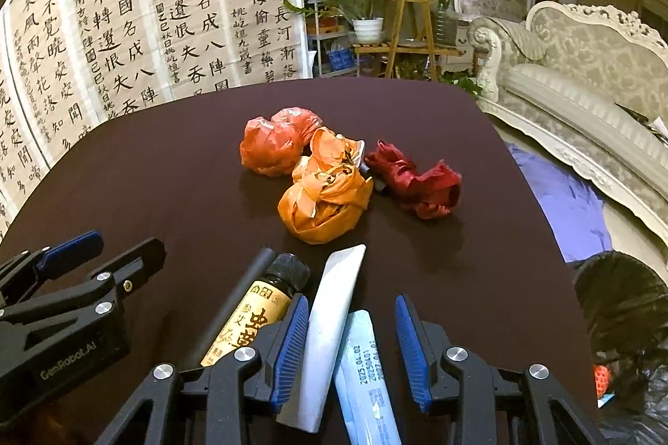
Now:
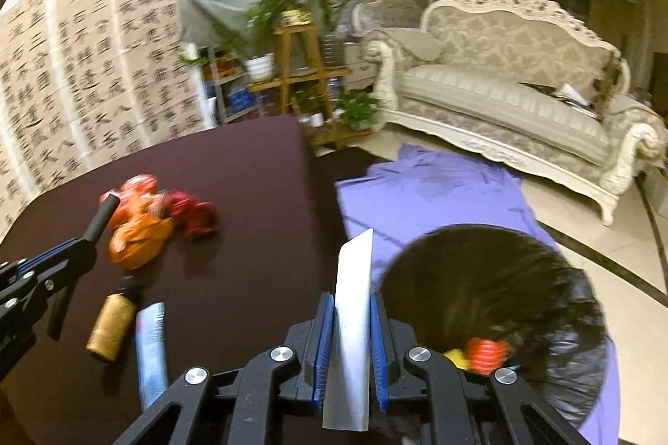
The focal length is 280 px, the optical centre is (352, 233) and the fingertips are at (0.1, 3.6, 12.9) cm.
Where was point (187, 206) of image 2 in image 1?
[423, 171]
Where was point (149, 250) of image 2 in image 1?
[346, 221]
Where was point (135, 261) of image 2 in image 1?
[325, 233]
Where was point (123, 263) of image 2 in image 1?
[309, 234]
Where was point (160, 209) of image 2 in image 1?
[363, 162]
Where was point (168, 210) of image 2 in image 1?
[375, 167]
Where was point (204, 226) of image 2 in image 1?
[447, 204]
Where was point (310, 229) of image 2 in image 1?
[550, 231]
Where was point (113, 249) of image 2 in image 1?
[294, 208]
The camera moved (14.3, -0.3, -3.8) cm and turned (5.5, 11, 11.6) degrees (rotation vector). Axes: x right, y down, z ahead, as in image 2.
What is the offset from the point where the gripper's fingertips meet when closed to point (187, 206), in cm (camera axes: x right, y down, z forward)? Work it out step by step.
Same point in image 1: (423, 171)
Lens distortion: too large to triangulate
Estimated depth ≈ 19.5 cm
Right of the camera ≈ -13.2 cm
Down from the camera ≈ -2.2 cm
Offset = (right, down, depth) − fingertips = (-13.2, -2.2, 19.5) − (0.1, 3.6, 12.9) = (-13.3, -5.8, 6.6) cm
Between the fingers? no
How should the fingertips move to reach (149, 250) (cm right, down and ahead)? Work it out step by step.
Same point in image 1: (346, 221)
Lens distortion: too large to triangulate
Estimated depth ≈ 19.5 cm
Right of the camera ≈ -17.6 cm
Down from the camera ≈ 1.5 cm
Offset = (right, down, depth) − fingertips = (-17.6, 1.5, 19.5) − (0.1, 3.6, 12.9) = (-17.7, -2.1, 6.6) cm
Between the fingers? no
